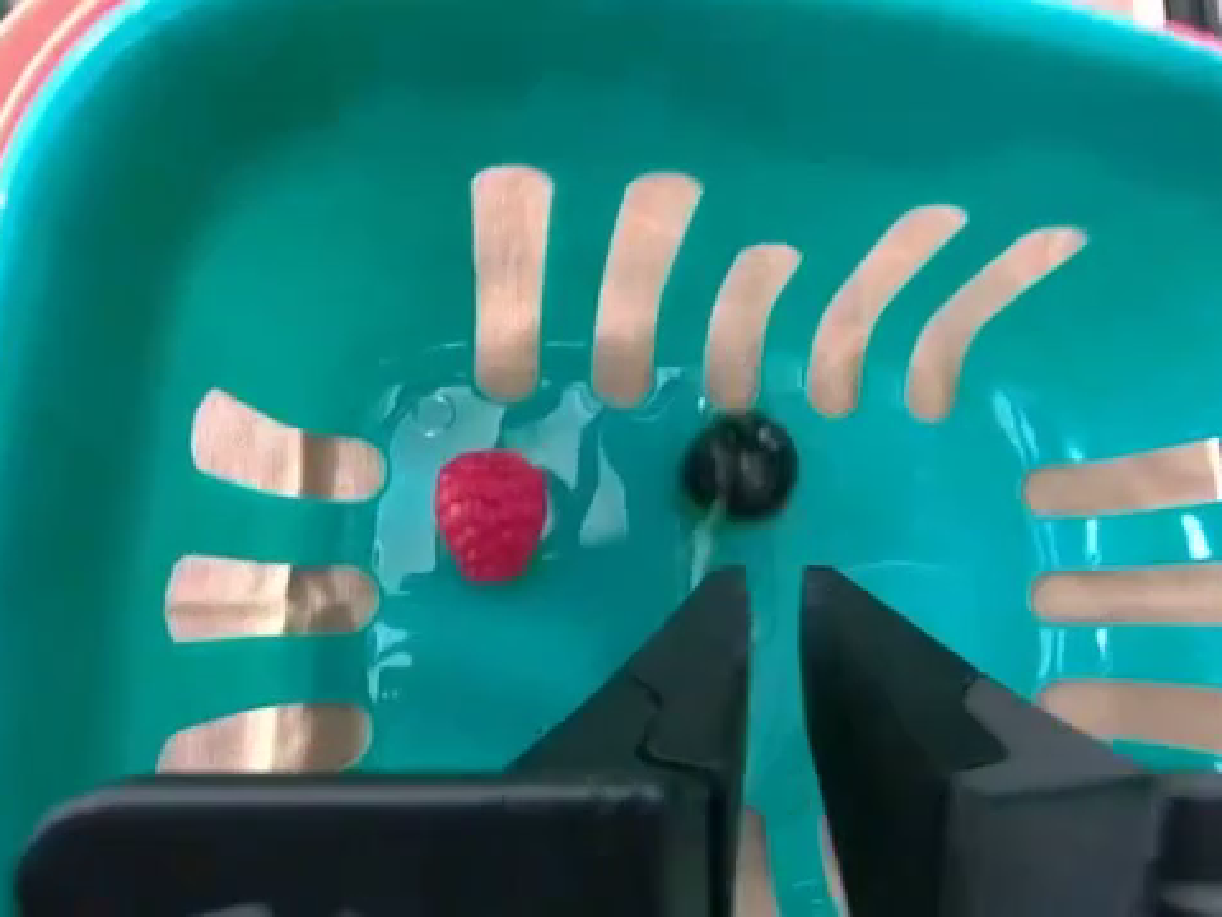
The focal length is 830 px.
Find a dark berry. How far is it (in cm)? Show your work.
Position in the image: (737, 464)
Edge pixels: (683, 466), (795, 466)
Size in the image = 795 - 683 = 112 px
Real size ~ 2.7 cm
Distance = focal length * real size / size in the image = 830 * 2.7 / 112 = 20.0 cm
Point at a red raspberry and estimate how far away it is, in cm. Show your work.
Position in the image: (495, 518)
Edge pixels: (492, 449), (492, 582)
Size in the image = 582 - 449 = 133 px
Real size ~ 2.8 cm
Distance = focal length * real size / size in the image = 830 * 2.8 / 133 = 17.5 cm
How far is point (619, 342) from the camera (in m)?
0.19
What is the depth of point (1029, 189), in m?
0.15
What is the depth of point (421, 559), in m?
0.18
